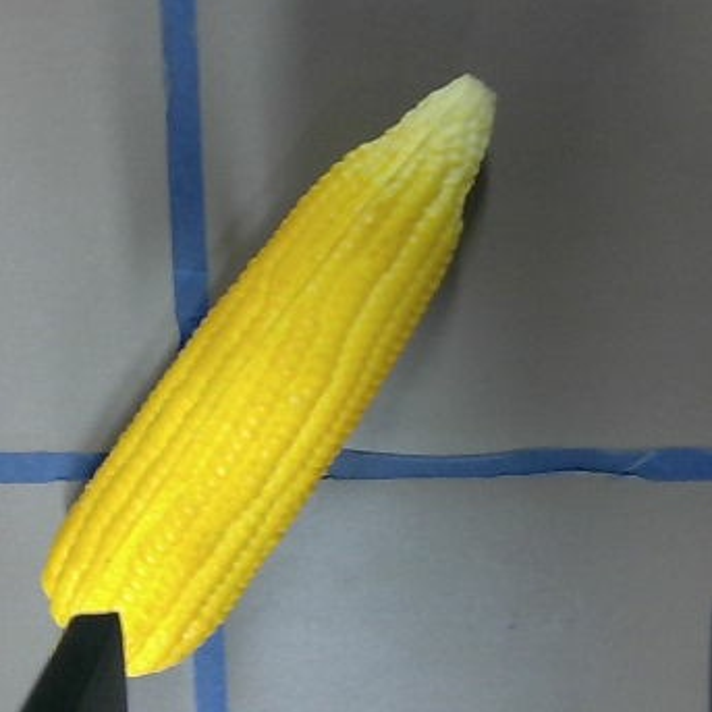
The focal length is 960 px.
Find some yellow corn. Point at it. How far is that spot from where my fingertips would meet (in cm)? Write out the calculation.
Where the fingertips would meet: at (410, 628), depth ≈ 16.0 cm
Yellow corn: at (279, 387), depth ≈ 24.4 cm
Forward = object depth - fingertip depth = 24.4 - 16.0 = 8.4 cm
Right of the fingertips ≈ -2.7 cm
Down from the fingertips ≈ -3.1 cm
Straight-line distance = √(forward² + right² + down²) = √(8.4² + (-2.7)² + (-3.1)²) = 9.4 cm
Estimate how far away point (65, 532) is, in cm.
27.1
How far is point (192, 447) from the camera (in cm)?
24.9
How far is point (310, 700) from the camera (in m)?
0.310
